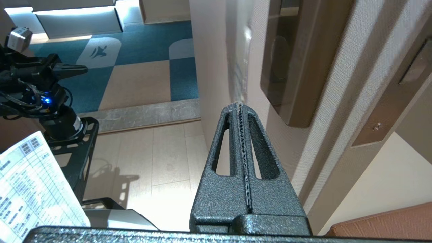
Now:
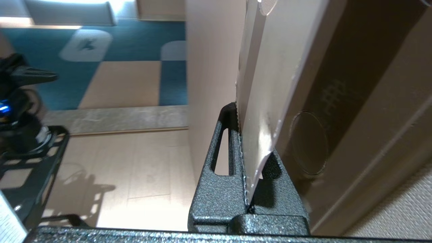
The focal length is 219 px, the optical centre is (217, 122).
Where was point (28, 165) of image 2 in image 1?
[68, 150]
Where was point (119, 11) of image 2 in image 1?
[125, 18]
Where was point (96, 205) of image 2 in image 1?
[123, 193]
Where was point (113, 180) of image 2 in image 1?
[137, 171]
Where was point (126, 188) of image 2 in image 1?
[148, 177]
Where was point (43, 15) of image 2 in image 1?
[57, 28]
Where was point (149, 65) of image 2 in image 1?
[158, 65]
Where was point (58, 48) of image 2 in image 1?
[75, 58]
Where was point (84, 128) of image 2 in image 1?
[105, 126]
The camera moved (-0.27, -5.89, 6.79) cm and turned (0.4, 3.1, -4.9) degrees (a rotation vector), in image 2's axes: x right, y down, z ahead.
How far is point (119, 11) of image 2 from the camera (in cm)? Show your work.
Match in image 1: (125, 18)
Lens distortion: small
Corrected for the turn = (125, 18) rotated by (-0.4, -3.1, 4.9) degrees = (121, 9)
Shift in x = 121 - 119 = 2 px, too small to triangulate
Depth ≈ 256.4 cm
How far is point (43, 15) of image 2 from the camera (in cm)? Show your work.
Match in image 1: (57, 28)
Lens distortion: small
Corrected for the turn = (57, 28) rotated by (-0.4, -3.1, 4.9) degrees = (48, 12)
Shift in x = 48 - 43 = 5 px, too small to triangulate
Depth ≈ 232.0 cm
